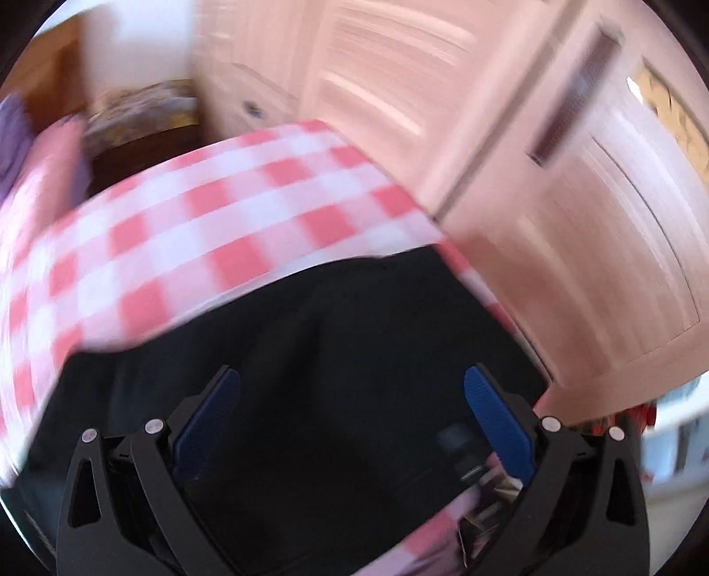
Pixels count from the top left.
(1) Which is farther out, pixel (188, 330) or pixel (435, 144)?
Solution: pixel (435, 144)
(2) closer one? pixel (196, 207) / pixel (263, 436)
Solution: pixel (263, 436)
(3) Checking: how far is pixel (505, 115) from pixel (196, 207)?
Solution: approximately 36.0 centimetres
